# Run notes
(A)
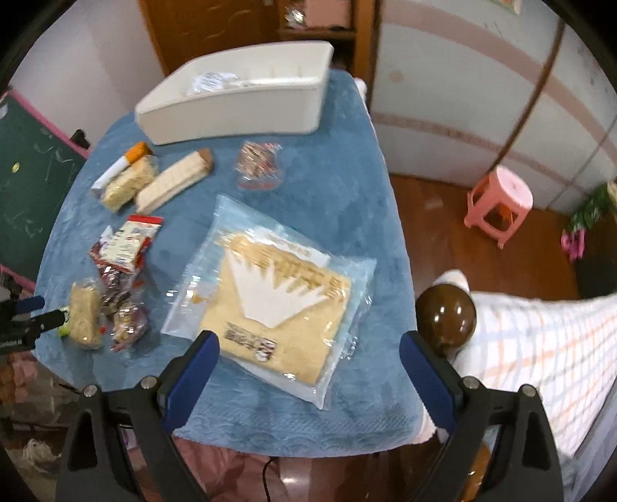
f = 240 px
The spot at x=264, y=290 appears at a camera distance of 167 mm.
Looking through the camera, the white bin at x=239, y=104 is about 241 mm away.
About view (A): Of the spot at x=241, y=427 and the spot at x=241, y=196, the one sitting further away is the spot at x=241, y=196.
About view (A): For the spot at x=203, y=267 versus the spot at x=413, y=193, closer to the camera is the spot at x=203, y=267.
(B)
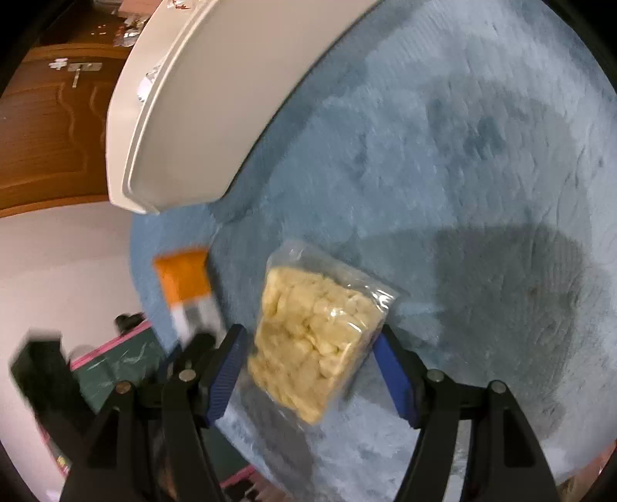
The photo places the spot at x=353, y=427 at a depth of 128 mm.
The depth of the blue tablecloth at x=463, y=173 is 76 mm.
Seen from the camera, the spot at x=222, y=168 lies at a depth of 146 mm.
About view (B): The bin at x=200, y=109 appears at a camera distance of 97 mm.
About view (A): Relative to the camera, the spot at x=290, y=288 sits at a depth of 168 mm.
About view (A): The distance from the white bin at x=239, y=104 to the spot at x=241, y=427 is 352 mm.
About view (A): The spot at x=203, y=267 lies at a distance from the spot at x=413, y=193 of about 1140 mm.
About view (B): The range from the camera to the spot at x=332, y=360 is 103 mm.
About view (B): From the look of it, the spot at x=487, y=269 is 77 mm from the camera.
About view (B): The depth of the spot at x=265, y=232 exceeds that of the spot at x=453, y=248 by 58 mm.
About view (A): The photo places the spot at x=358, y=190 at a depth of 249 mm.
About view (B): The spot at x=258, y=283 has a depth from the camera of 153 mm.
